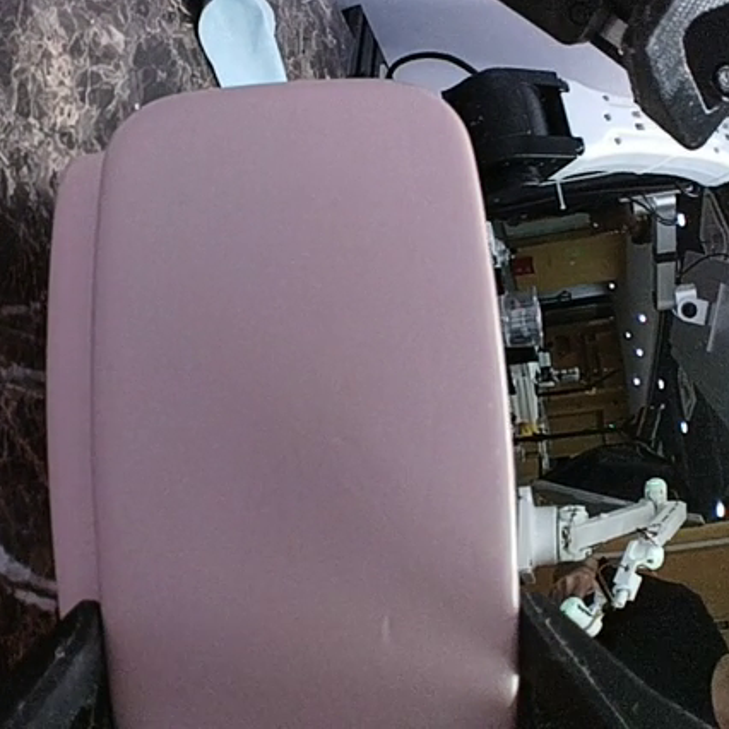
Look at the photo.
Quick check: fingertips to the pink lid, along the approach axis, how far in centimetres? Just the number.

1.5

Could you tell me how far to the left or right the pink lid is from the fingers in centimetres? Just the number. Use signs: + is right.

-0.5

